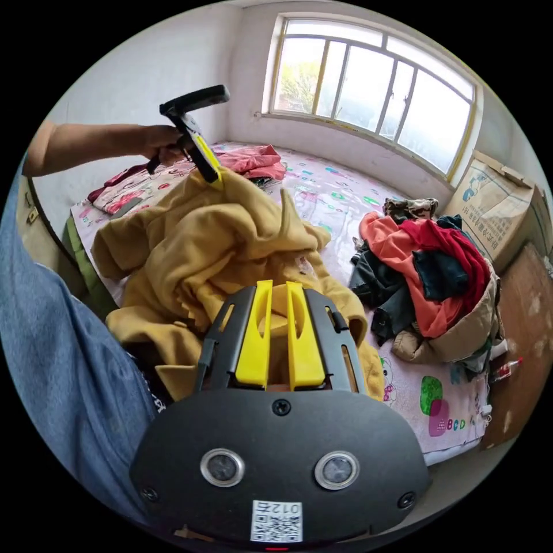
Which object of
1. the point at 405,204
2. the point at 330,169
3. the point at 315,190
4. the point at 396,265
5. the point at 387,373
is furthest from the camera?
the point at 330,169

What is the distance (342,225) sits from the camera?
2.295 feet

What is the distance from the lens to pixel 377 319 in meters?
0.398

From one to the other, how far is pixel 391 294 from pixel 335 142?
2.055 meters

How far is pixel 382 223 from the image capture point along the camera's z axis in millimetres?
608

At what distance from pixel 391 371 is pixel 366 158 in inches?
86.93

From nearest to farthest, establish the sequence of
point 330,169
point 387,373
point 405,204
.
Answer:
point 387,373, point 405,204, point 330,169

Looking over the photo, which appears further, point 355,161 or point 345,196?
point 355,161

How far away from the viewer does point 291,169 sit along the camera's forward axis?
1.155m

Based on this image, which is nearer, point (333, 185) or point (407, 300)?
point (407, 300)

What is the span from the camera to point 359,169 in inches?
62.65

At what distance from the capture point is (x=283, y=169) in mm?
798

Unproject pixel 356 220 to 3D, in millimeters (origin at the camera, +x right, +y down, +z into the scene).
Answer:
(418, -317, 755)

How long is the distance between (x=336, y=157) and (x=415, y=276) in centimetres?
199.5

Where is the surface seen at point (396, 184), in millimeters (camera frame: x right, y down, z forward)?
(1507, -1227, 1482)

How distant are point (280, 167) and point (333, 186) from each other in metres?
0.473

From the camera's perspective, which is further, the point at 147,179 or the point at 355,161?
the point at 355,161

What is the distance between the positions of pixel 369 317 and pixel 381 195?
134.6cm

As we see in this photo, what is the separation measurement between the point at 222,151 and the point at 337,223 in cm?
172.6

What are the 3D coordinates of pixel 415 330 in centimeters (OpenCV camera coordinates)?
(44.3, 15.7, 38.9)

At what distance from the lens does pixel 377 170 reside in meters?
1.493

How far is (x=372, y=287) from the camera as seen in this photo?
0.454 metres

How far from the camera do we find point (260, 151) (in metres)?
0.730
